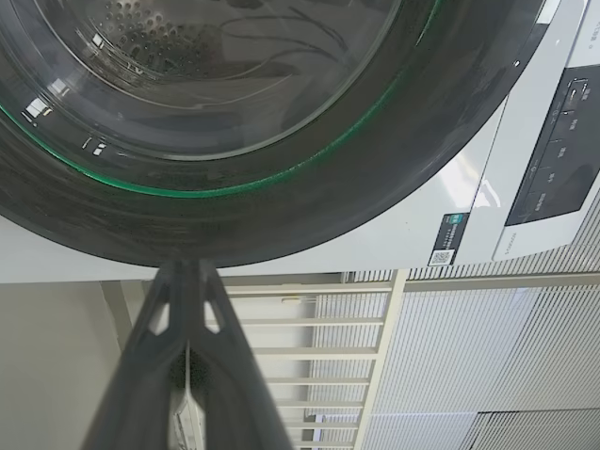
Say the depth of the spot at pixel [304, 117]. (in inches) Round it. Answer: That's 16 in.
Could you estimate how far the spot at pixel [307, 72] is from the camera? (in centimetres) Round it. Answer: It's 40 cm away.
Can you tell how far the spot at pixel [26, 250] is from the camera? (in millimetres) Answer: Looks like 402 mm.
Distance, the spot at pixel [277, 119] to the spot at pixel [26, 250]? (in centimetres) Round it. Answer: Best guess: 27 cm.
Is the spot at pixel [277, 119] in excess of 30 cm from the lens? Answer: Yes
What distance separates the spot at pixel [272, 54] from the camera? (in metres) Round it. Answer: I'd estimate 0.39 m.
